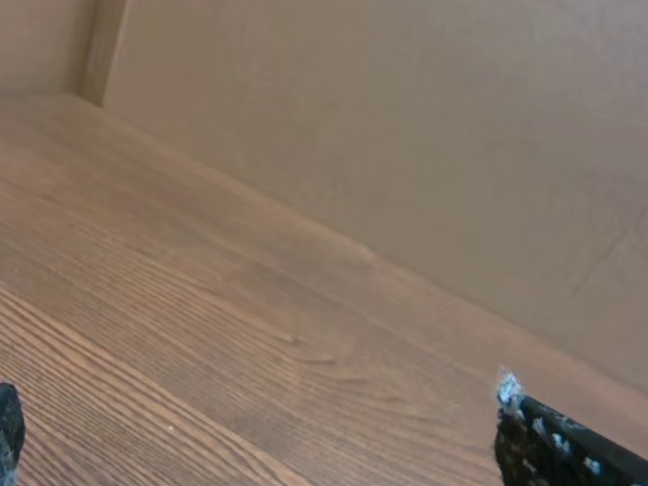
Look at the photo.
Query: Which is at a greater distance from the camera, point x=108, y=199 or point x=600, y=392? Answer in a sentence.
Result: Of point x=108, y=199 and point x=600, y=392, the one farther from the camera is point x=600, y=392.
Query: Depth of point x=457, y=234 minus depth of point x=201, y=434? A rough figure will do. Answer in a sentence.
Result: Seen from the camera, point x=457, y=234 lies further off than point x=201, y=434 by about 0.32 m.
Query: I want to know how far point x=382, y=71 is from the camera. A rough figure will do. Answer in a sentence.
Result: In this image, the depth of point x=382, y=71 is roughly 0.57 m.
